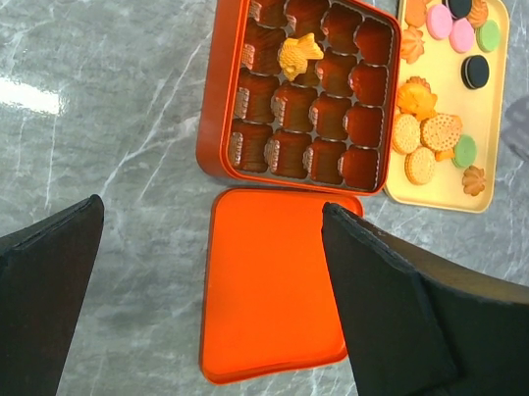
(1) To find the orange flower cookie at 420,161 in a copy of this photo flipped top-to-bottom, should you look on the right or left?
Solution: right
(2) Horizontally speaking, is the orange flower cookie at 420,161 between the orange fish-shaped cookie at 298,50 and the left edge of the image?
Solution: no
(3) In a coordinate system for this image where y increases upward, would the orange fish-shaped cookie at 298,50 get a higher y value than the orange flower cookie at 420,161?
Solution: yes
